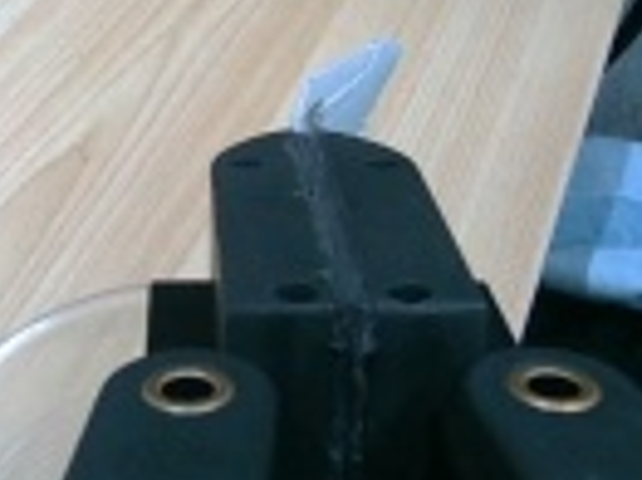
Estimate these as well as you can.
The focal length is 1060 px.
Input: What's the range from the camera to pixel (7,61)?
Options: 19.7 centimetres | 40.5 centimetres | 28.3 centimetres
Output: 28.3 centimetres
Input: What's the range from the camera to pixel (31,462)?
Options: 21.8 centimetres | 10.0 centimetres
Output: 21.8 centimetres
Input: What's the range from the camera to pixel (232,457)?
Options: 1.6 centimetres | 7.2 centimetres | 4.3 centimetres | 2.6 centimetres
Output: 7.2 centimetres
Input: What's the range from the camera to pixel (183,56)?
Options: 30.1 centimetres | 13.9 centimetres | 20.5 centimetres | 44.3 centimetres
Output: 30.1 centimetres
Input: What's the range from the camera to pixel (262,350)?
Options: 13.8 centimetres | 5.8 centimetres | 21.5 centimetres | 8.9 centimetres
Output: 8.9 centimetres
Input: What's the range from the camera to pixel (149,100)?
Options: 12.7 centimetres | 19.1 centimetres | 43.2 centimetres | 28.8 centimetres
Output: 28.8 centimetres
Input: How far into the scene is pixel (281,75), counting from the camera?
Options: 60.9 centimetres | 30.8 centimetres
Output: 30.8 centimetres
